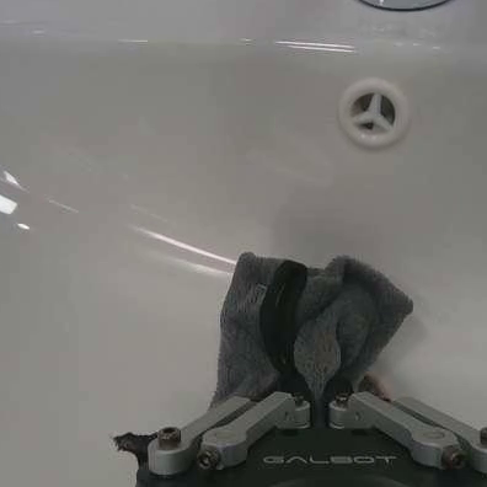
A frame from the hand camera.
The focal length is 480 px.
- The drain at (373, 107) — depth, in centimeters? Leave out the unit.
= 18.1
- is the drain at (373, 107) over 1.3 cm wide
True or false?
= true
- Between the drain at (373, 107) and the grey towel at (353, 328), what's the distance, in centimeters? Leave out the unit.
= 8.6
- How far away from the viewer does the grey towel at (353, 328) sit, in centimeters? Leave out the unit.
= 18.6
